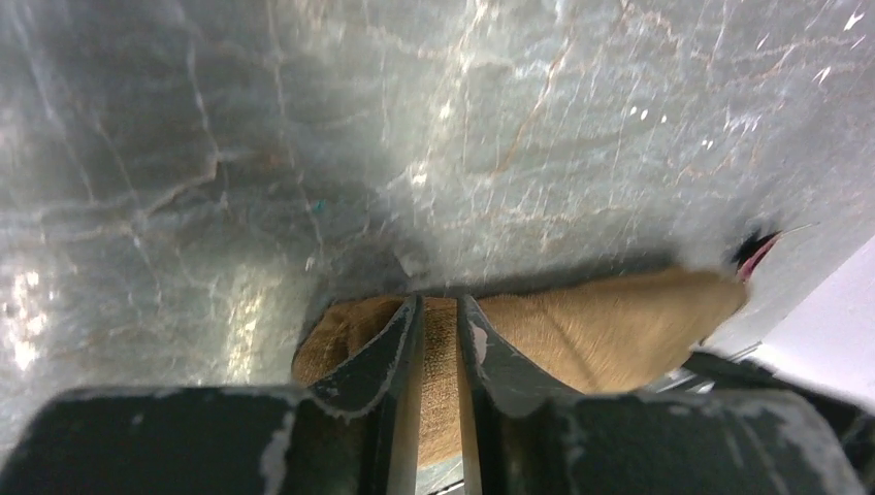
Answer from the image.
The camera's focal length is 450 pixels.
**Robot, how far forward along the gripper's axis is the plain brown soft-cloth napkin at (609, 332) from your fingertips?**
Looks like 0.023 metres.

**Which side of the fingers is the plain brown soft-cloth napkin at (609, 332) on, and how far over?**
Looks like 0.080 metres to the right.

